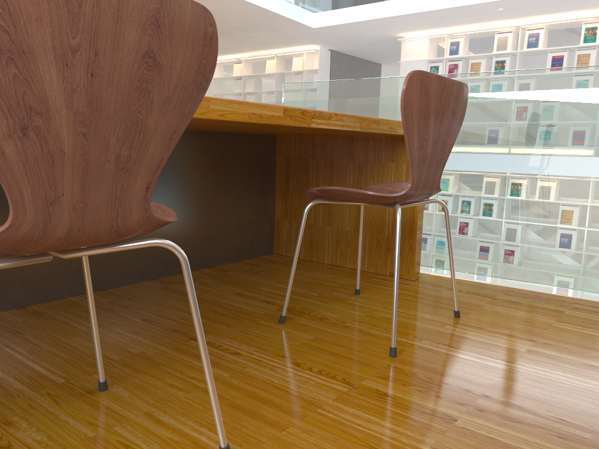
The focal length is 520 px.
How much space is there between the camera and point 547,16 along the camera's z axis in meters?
6.91

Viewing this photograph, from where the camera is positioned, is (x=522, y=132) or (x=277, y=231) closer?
(x=522, y=132)

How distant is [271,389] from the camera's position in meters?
1.08

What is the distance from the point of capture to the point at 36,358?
1.21 metres

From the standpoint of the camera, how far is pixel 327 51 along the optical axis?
9578 millimetres

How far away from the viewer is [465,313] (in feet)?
5.38

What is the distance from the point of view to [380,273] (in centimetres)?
211

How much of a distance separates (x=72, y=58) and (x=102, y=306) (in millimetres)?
1174

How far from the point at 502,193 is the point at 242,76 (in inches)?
368

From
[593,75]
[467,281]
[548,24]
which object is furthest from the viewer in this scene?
[548,24]

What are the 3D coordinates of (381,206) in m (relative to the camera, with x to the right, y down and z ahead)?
(0.23, -0.05, 1.47)

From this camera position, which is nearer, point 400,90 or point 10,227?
point 10,227

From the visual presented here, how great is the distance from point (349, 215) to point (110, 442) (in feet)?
4.80

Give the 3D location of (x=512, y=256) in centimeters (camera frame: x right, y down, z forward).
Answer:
(79, 12, 193)

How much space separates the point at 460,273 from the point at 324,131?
585 cm

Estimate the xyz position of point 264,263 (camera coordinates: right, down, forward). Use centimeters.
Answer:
(-15, 17, 226)

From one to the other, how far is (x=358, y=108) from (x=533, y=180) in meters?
0.77

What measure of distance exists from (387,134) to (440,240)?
552 mm

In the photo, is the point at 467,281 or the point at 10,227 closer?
the point at 10,227

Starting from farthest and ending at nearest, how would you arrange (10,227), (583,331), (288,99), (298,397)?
(288,99) → (583,331) → (298,397) → (10,227)

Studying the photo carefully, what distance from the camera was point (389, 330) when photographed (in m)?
1.46

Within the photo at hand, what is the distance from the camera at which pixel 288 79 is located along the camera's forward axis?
1411 cm

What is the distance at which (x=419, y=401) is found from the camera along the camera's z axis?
41.4 inches
